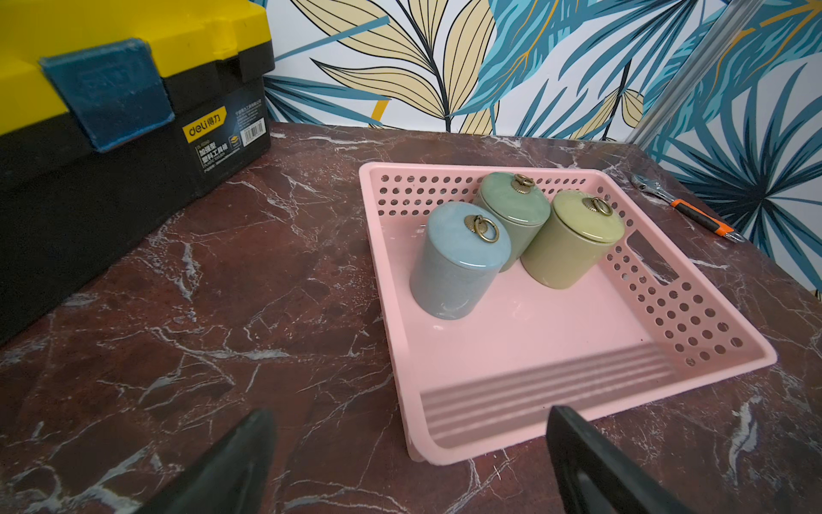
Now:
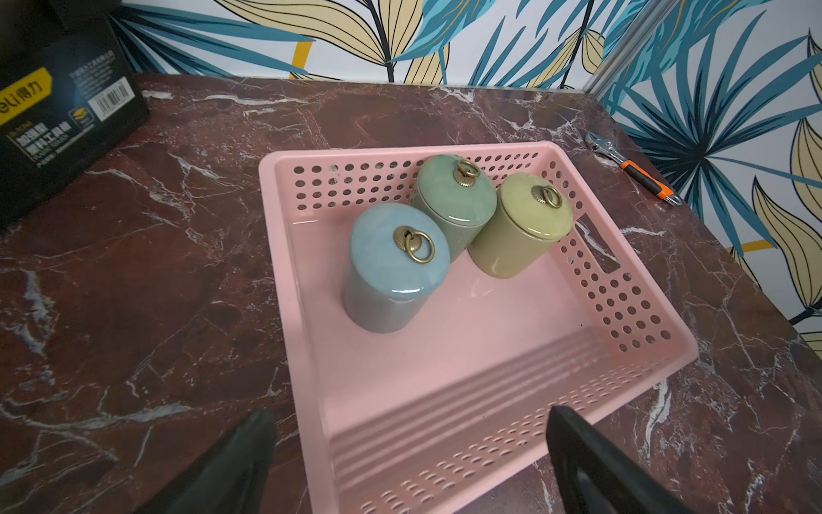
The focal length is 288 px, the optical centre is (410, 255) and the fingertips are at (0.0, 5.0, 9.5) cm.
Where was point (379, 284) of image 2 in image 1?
[452, 256]
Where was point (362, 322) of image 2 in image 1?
[429, 308]
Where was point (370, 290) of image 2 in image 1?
[444, 262]
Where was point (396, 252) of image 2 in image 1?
[467, 232]
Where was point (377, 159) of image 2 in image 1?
[445, 174]
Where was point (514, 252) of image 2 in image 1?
[568, 258]
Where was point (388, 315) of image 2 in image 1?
[455, 294]
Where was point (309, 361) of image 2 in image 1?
[401, 321]
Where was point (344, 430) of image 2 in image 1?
[428, 390]
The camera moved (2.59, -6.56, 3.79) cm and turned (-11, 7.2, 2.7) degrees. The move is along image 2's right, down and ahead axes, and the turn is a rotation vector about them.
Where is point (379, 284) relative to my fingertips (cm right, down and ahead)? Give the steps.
In image 1: (452, 256)
Lens distortion: small
Corrected for the turn = (452, 256) rotated by (11, -7.2, -2.7) degrees = (415, 199)
Parallax in y = 199 − 284 = -85 px
Pixels from centre = 199 − 255 = -56 px
Depth = (focal length × move down − pixels from centre × move ahead) ÷ parallax = (288 × (-6.56) − (-56) × 3.79) ÷ (-85) = (-1889.28 − (-212.24)) ÷ (-85) = -1677.04 ÷ (-85) = 19.7 cm
Right of the camera = (x − centre x) × depth ÷ focal length = (379 − 410) × 19.7 ÷ 288 = -2.1 cm
Down from the camera = (y − centre y) × depth ÷ focal length = (284 − 255) × 19.7 ÷ 288 = 2.0 cm
Offset = (right, down, depth) − fingertips = (-2.1, 2.0, 19.7) − (0.0, 5.0, 9.5) = (-2.1, -3.0, 10.2) cm
Between the fingers? no
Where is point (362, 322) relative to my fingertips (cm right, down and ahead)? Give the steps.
In image 1: (429, 308)
Lens distortion: small
Corrected for the turn = (429, 308) rotated by (11, -7.2, -2.7) degrees = (394, 252)
Parallax in y = 252 − 322 = -70 px
Pixels from centre = 252 − 255 = -3 px
Depth = (focal length × move down − pixels from centre × move ahead) ÷ parallax = (288 × (-6.56) − (-3) × 3.79) ÷ (-70) = (-1889.28 − (-11.37)) ÷ (-70) = -1877.91 ÷ (-70) = 26.8 cm
Right of the camera ≈ -4.5 cm
Down from the camera ≈ 5.9 cm
Offset = (right, down, depth) − fingertips = (-4.5, 5.9, 26.8) − (0.0, 5.0, 9.5) = (-4.5, 0.9, 17.3) cm
Between the fingers? no
